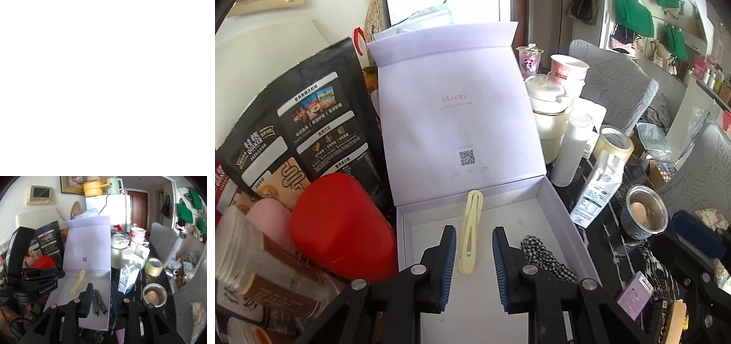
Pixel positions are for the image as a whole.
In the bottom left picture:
The black-and-white gingham fabric scrunchie at 98,299 appears at a camera distance of 26 cm.
From the look of it, the spot at pixel 97,215 is 45 cm from the camera.
In camera coordinates, the spot at pixel 53,236 has a depth of 30 cm.
Looking at the spot at pixel 154,215 and the spot at pixel 108,283, the camera sits closer to the spot at pixel 108,283.
Depth-wise, the spot at pixel 89,218 exceeds the spot at pixel 160,310 by 12 cm.
From where the picture was taken, the spot at pixel 142,290 is about 29 cm away.
The 3D distance between the black-and-white gingham fabric scrunchie at 98,299 and the spot at pixel 160,310 comes to 25 cm.
